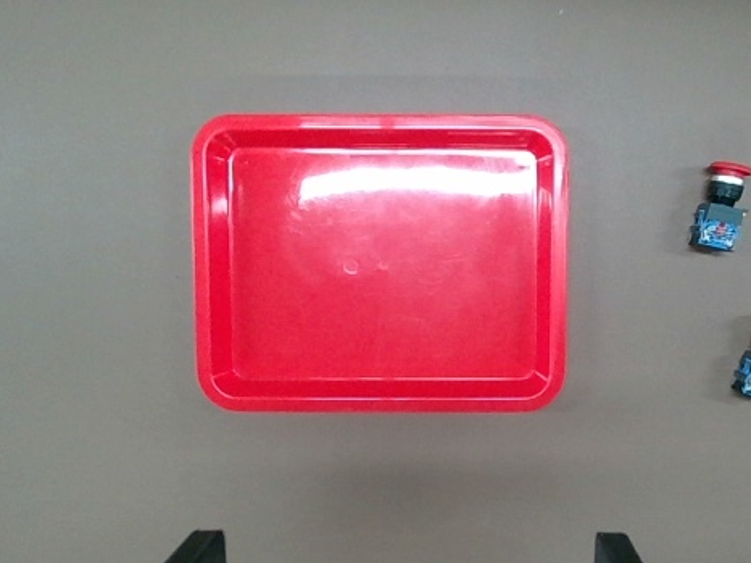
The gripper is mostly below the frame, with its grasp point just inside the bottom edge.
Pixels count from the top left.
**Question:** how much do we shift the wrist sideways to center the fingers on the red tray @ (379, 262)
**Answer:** left: 2.2 in

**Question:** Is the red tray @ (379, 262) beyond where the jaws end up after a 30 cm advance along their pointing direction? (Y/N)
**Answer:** Y

